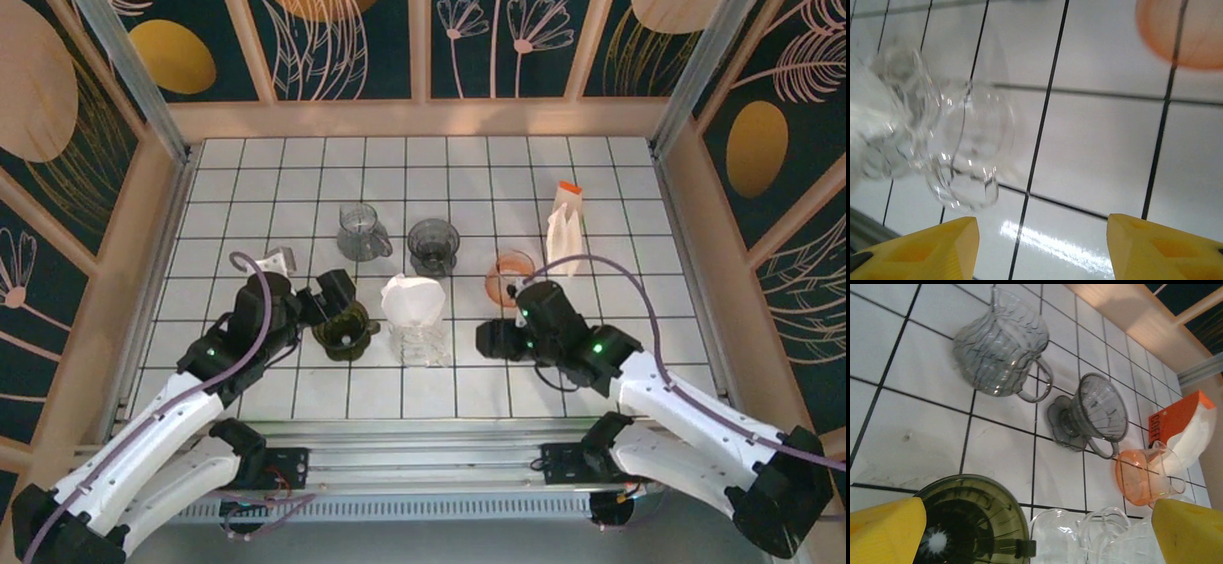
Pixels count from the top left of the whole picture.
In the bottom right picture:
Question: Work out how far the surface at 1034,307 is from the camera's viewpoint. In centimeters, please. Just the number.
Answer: 44.2

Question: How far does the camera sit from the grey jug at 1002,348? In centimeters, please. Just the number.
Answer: 24.9

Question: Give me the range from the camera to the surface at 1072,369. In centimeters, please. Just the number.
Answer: 44.8

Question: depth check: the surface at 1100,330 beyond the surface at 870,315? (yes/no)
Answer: Yes

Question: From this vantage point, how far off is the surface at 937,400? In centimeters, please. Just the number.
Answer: 27.0

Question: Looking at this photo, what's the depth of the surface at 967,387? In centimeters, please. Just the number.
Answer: 29.9

